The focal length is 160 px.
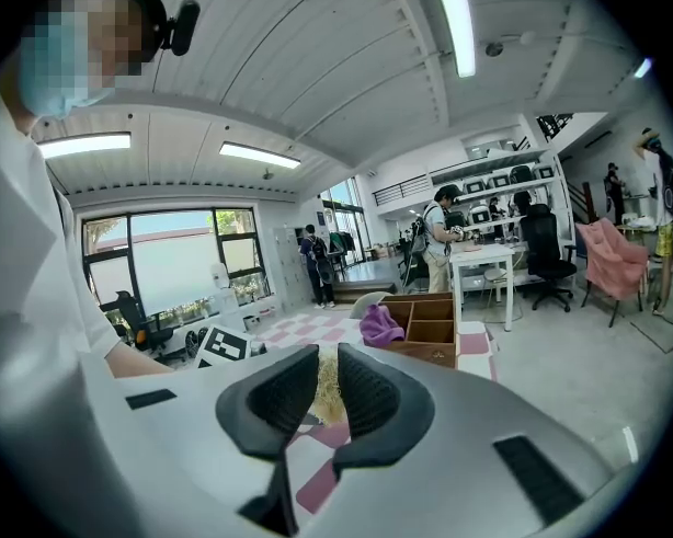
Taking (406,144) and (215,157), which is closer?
(215,157)

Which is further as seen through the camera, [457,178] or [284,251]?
[284,251]

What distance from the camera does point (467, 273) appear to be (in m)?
2.498

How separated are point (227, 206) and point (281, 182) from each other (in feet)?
4.356

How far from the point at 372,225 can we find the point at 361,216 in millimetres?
513

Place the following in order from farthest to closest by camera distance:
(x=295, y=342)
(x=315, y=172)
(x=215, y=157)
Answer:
(x=315, y=172) → (x=215, y=157) → (x=295, y=342)

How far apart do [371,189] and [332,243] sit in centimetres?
257.9

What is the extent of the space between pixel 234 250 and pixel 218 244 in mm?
369

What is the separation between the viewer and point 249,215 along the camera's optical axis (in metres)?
3.556

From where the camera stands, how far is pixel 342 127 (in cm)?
204.4

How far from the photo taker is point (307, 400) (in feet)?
0.282

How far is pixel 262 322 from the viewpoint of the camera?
3.056 metres

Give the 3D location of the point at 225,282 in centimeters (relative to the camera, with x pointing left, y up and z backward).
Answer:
(197.1, -24.7, -259.1)

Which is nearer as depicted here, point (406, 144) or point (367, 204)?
point (406, 144)

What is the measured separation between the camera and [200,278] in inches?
103.37

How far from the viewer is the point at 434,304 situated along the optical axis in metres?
0.361

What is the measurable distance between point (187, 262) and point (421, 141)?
478.3cm

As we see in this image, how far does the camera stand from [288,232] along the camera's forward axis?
3568 millimetres

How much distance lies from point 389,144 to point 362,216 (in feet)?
10.224

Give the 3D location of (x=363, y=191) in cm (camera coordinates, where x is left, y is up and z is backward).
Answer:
(-96.2, 273.9, -545.3)

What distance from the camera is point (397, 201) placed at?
5599 millimetres

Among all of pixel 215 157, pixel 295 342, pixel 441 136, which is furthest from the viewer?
pixel 441 136

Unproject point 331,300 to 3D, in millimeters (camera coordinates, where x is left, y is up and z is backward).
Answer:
(105, -688, -3533)
